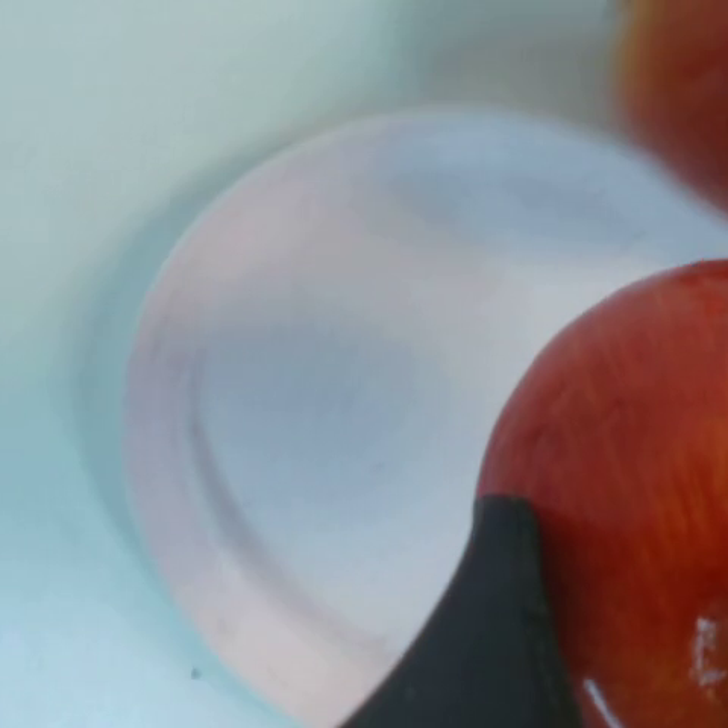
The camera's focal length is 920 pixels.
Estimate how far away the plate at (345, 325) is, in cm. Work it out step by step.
Real size: about 16.8 cm
Edges: (165, 580), (597, 132)
Apparent size = sqrt((597 - 165)^2 + (580 - 132)^2) = 622 px
Depth = focal length * real size / apparent size = 920 * 16.8 / 622 = 24.8 cm
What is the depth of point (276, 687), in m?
0.267
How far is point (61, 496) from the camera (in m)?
0.278
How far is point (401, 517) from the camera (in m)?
0.263
